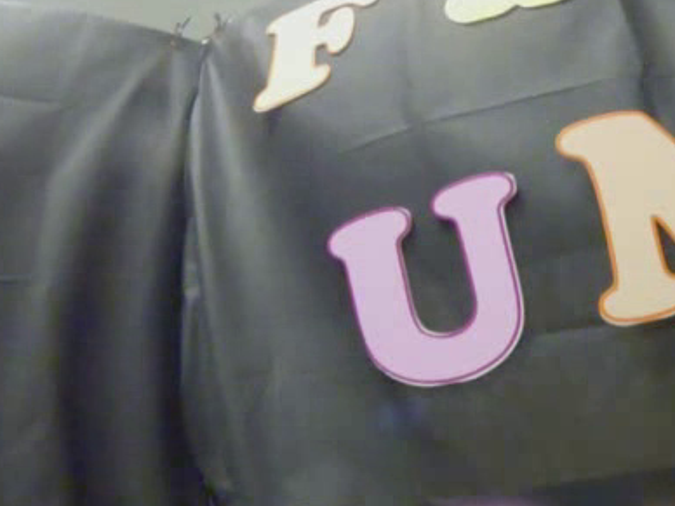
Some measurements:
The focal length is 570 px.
What distance separates pixel (352, 425) from the camera?
Options: 87 cm | 23 cm | 45 cm | 12 cm

87 cm

How far is pixel (580, 127) from where the picture was taken?
Options: 143 cm | 39 cm | 20 cm | 74 cm

74 cm

Estimate depth: pixel (115, 390).
Options: 152 cm | 91 cm

91 cm

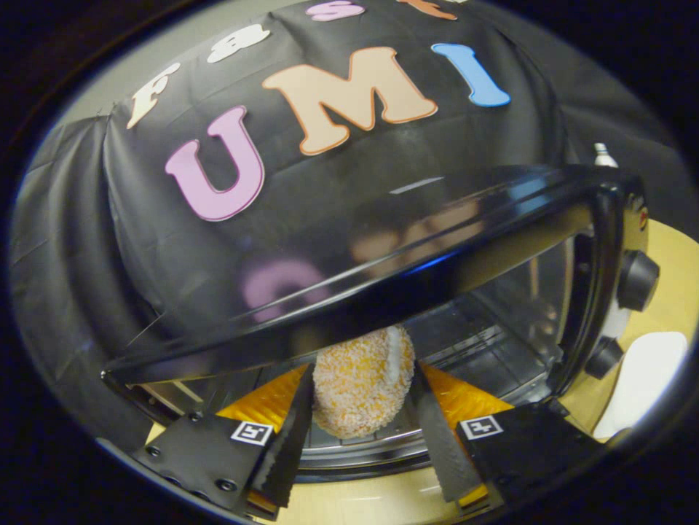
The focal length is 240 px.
What distance separates pixel (386, 397) from the camera?
Options: 10 cm | 4 cm | 6 cm | 2 cm

10 cm

How far is pixel (502, 371) from where the picture was taken?
Options: 17 cm | 47 cm | 10 cm | 28 cm

17 cm

Estimate depth: pixel (523, 138).
Options: 46 cm | 18 cm | 29 cm

46 cm

